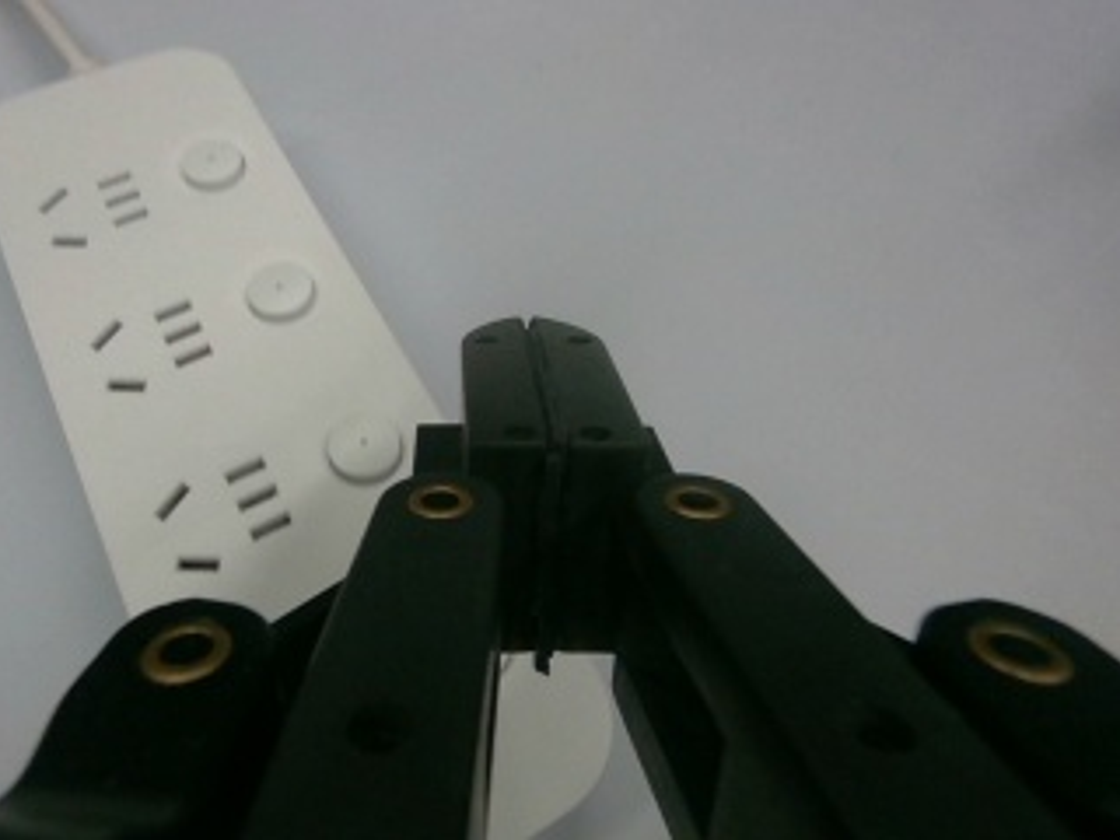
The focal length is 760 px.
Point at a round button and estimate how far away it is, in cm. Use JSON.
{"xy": [365, 435], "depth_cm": 15.0}
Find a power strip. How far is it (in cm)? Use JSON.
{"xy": [243, 404], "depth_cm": 15.4}
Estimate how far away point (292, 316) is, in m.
0.163
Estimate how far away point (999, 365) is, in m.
0.200
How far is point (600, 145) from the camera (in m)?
0.233
